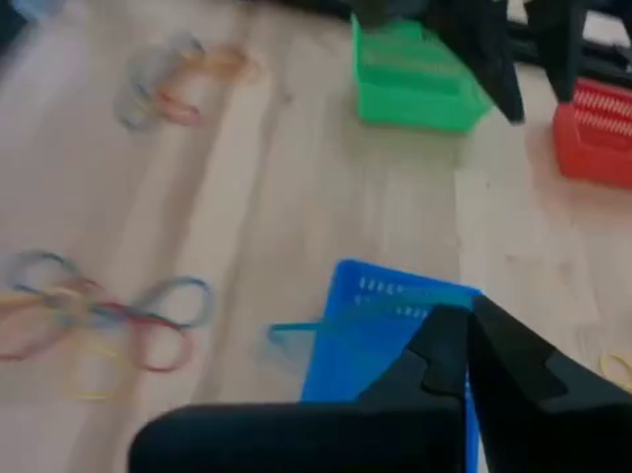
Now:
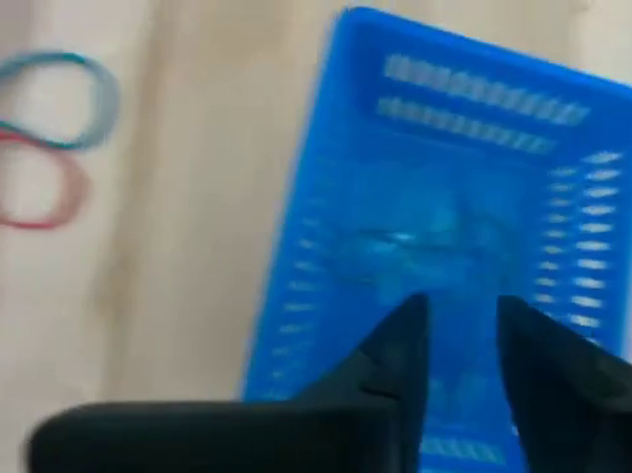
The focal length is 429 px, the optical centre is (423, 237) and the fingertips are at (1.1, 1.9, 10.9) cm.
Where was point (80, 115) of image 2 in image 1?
[194, 309]
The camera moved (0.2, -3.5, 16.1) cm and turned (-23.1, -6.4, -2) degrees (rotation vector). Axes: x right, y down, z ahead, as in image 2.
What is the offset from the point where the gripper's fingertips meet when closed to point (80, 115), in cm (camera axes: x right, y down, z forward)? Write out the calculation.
In image 1: (194, 309)
Lens distortion: small
Without the rotation = (194, 309) rotated by (23.1, 6.4, 2) degrees = (250, 127)
Disparity in x = 250 - 80 = 170 px
Pixels from centre = 250 - 423 = -173 px
Depth = (focal length × move right - pixels from centre × move ahead) / disparity = (429 × 0.2 - (-173) × 16.1) / 170 = (85.8 - (-2785.3)) / 170 = 2871.1 / 170 = 16.9 cm
Right of the camera ≈ -13.7 cm
Down from the camera ≈ -4.9 cm
Offset = (right, down, depth) - fingertips = (-13.7, -4.9, 16.9) - (1.1, 1.9, 10.9) = (-14.8, -6.8, 6.0) cm
Is that point where the fingertips would close? no
